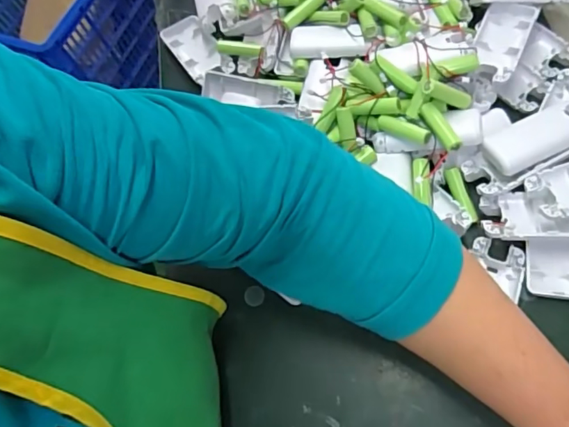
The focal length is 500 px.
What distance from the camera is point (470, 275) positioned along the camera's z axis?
31.3cm

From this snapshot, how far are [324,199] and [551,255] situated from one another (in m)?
0.226

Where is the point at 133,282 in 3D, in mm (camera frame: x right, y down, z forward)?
(-79, 35, 282)

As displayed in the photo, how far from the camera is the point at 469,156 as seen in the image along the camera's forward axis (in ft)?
1.399

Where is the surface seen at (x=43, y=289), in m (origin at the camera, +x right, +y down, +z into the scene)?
(-0.104, 0.032, 0.234)

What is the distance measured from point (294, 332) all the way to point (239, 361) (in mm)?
50

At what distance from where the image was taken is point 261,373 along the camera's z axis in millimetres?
420

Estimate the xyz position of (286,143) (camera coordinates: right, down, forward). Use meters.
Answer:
(0.002, -0.043, 0.302)

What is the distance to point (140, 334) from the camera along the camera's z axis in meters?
0.283

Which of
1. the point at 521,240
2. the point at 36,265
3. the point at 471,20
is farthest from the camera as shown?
the point at 471,20

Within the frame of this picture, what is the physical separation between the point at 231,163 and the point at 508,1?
1.132 feet

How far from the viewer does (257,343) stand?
1.409 ft

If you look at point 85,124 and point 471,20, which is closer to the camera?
point 85,124

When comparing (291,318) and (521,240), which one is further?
(291,318)

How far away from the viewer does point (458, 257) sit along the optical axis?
1.034 ft

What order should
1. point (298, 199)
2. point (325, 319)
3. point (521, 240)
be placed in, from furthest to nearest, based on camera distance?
point (325, 319) > point (521, 240) > point (298, 199)

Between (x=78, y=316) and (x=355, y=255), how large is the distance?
0.150 meters

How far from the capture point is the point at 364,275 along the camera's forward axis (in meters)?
0.308

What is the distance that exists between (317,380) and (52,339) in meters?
0.229

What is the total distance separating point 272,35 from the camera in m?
0.521

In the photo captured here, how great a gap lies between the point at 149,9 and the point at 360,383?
125.4 cm

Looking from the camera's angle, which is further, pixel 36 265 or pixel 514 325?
pixel 514 325

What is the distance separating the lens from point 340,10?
0.483 metres
